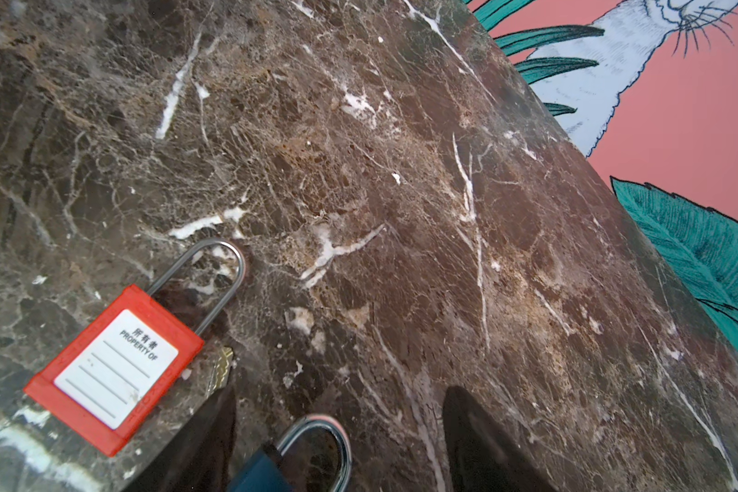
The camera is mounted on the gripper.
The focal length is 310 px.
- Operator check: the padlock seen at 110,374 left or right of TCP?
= left
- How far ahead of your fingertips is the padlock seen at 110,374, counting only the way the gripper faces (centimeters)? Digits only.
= 1.9
